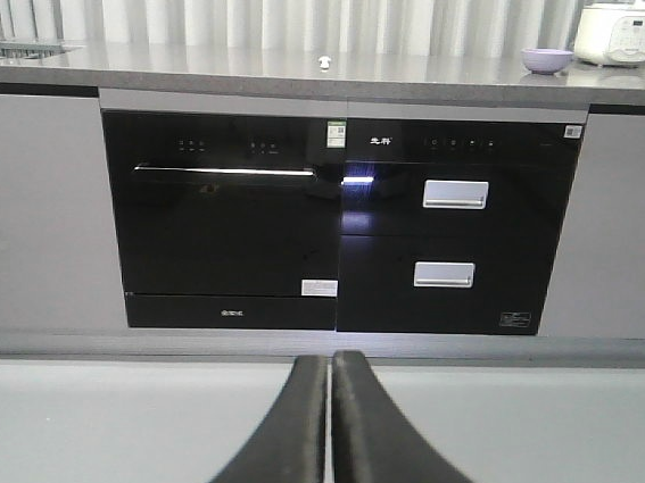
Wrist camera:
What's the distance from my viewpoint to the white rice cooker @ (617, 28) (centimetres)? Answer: 169 centimetres or so.
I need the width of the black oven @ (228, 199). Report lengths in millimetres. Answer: About 572 millimetres across.
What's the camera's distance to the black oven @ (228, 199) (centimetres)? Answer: Approximately 145 centimetres.
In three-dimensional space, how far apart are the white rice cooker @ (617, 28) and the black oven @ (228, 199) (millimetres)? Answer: Around 1250 millimetres.
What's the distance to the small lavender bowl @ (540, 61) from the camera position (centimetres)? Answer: Roughly 150 centimetres from the viewpoint.
